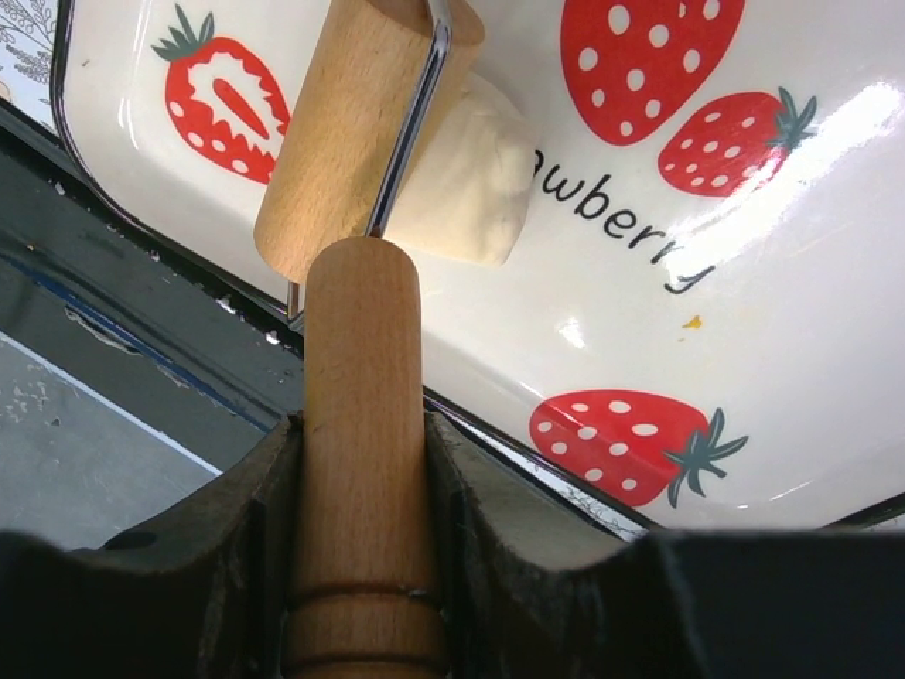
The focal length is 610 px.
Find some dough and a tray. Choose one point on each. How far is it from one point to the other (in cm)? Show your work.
Dough: pixel (457, 219), depth ≈ 21.5 cm
Tray: pixel (699, 343), depth ≈ 22.9 cm
Offset across the image ≈ 10.3 cm
Depth offset = 22.9 - 21.5 = 1.4 cm
Total distance = sqrt(offset across the image^2 + depth offset^2) = sqrt(10.3^2 + 1.4^2) = 10.4 cm
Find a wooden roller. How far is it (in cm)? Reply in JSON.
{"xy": [374, 43], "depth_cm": 14.9}
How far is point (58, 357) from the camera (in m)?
0.343
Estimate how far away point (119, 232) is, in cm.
27.4
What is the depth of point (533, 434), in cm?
28.4
